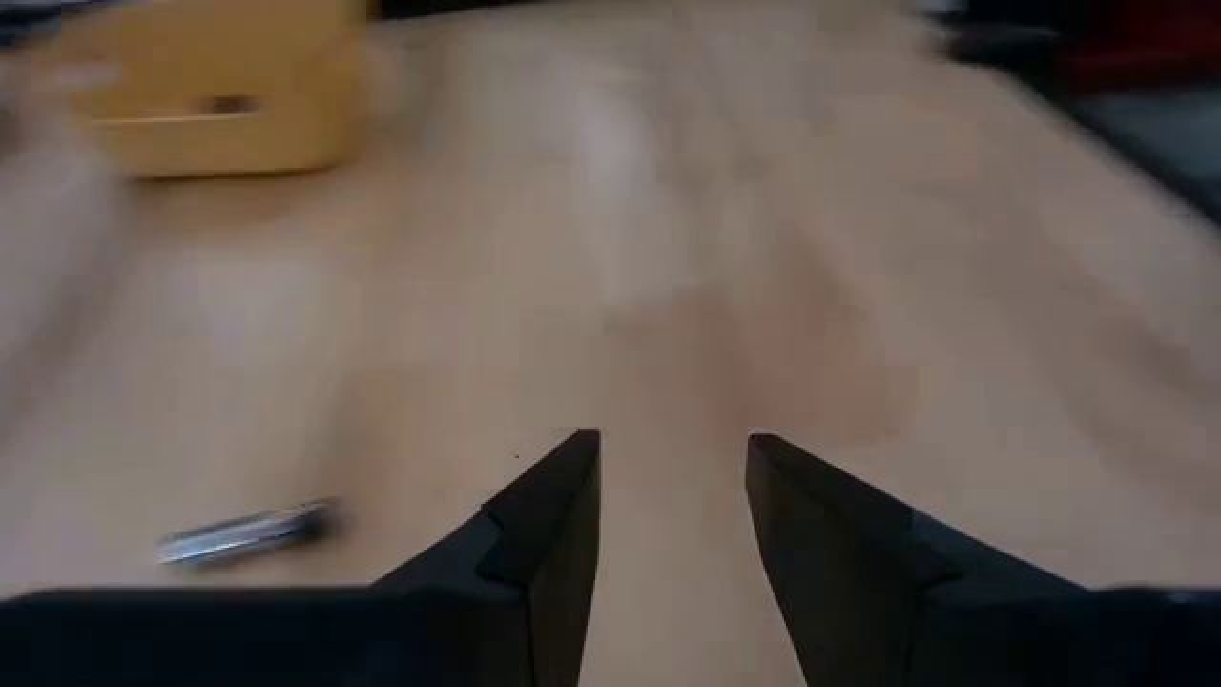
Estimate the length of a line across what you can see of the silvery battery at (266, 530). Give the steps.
Physical size ≈ 5.0 cm
Opposite edges: (159, 557), (333, 514)
Size in the image = sqrt((333 - 159)^2 + (557 - 514)^2) = 179 px
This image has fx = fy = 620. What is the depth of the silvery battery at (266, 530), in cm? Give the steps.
Distance from the camera = focal length * physical size / size in the image = 620 * 5.0 / 179 = 17.3 cm
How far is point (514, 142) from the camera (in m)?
0.328
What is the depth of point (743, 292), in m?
0.235
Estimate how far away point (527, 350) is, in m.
0.222
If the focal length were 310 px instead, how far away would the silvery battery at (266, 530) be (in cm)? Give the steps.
Distance from the camera = focal length * physical size / size in the image = 310 * 5.0 / 179 = 8.7 cm
